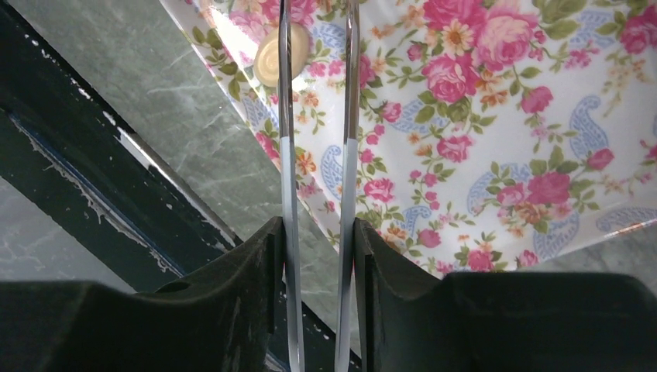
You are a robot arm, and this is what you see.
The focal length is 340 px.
Is it the case that the point at (108, 43) is closer to the camera than the point at (84, 249)?
[a] Yes [b] No

a

The point at (163, 56) — depth?
[a] 0.09 metres [b] 0.21 metres [c] 0.14 metres

b

Find the depth of the point at (63, 119).
[a] 0.65 metres [b] 0.24 metres [c] 0.39 metres

b

From this vantage point, how far off is the point at (491, 91)?
[a] 0.51 metres [b] 0.19 metres [c] 0.31 metres

b

Tell me the distance from the viewpoint to the point at (374, 334).
[a] 0.07 metres [b] 0.14 metres

a

